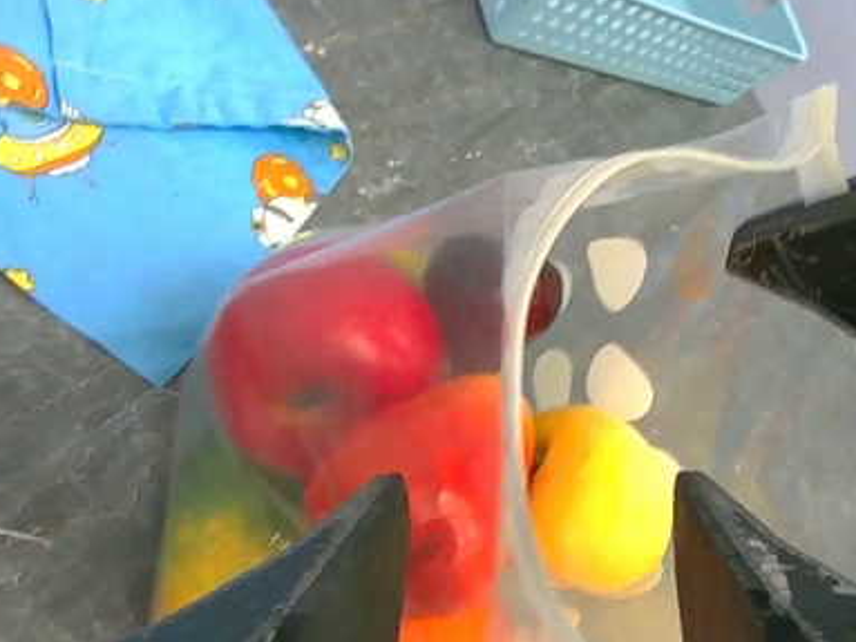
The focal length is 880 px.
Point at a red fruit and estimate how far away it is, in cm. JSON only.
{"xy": [320, 341], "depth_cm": 26.8}
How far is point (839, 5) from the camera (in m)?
0.791
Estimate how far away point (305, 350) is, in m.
0.271
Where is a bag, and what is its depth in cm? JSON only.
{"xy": [597, 388], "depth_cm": 30.9}
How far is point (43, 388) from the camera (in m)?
0.338
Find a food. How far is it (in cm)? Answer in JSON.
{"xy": [604, 486], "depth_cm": 27.7}
